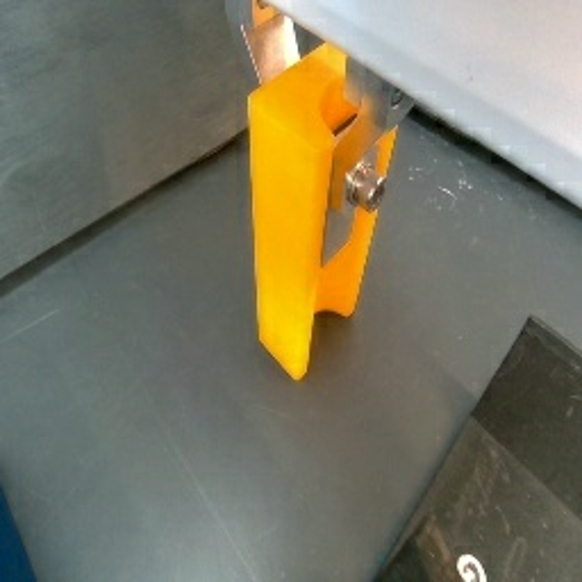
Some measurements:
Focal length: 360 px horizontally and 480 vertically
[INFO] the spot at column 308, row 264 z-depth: 13 centimeters
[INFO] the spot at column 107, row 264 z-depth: 21 centimeters
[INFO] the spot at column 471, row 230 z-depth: 22 centimeters
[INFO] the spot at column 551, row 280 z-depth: 20 centimeters
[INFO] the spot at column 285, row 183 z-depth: 12 centimeters
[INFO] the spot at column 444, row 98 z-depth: 7 centimeters
